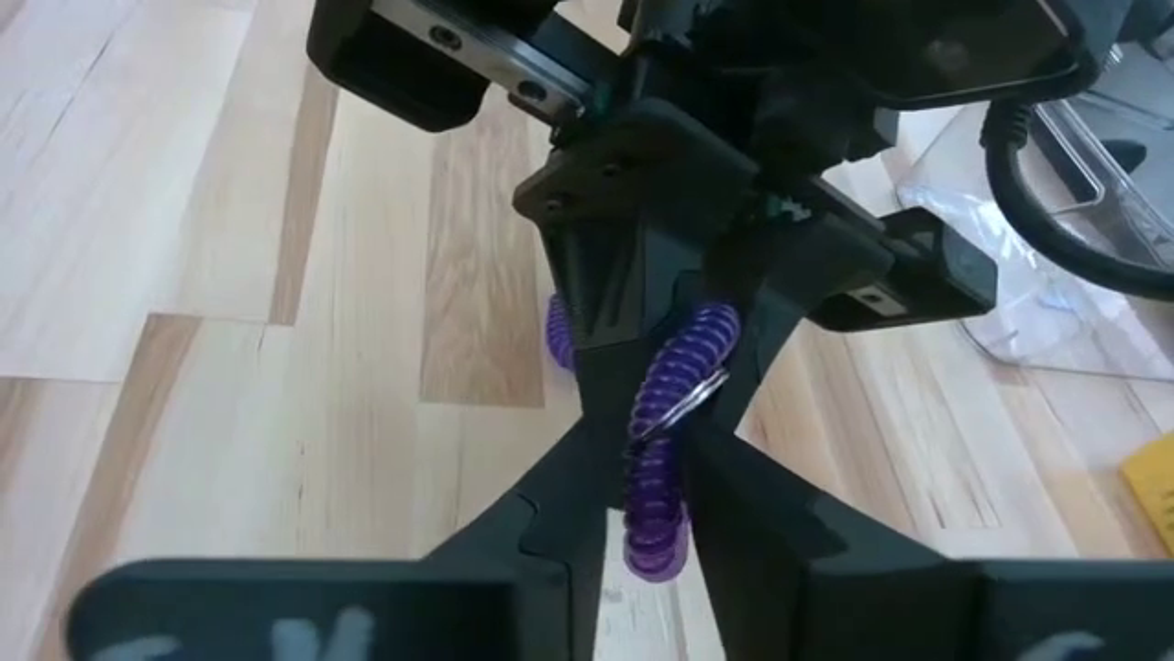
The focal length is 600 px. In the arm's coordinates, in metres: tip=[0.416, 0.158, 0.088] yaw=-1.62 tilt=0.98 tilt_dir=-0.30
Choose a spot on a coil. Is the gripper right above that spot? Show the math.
Coil: pixel (663, 437)
Going straight down, the gripper lands at: (511, 558)
Gap right in the picture ≈ 0.003 m
Gap up in the picture ≈ -0.001 m
Picture right, in the arm's axes = (cos(yaw), sin(yaw)) = (cos(-1.62), sin(-1.62)) = (-0.049, -0.999)
Picture up, in the arm's axes = (-sin(yaw), cos(yaw)) = (0.999, -0.049)
Move = gap right · picture right + gap up · picture up = 0.003 · (-0.049, -0.999) + (-0.001) · (0.999, -0.049) = (-0.001, -0.003) m
New position = tip + move = (0.416, 0.158) + (-0.001, -0.003) = (0.415, 0.155) m
Distance to move = √((-0.001)² + (-0.003)²) = 0.003 m
Lined up (within 0.02 m)? 0.003 < 0.02, so yes
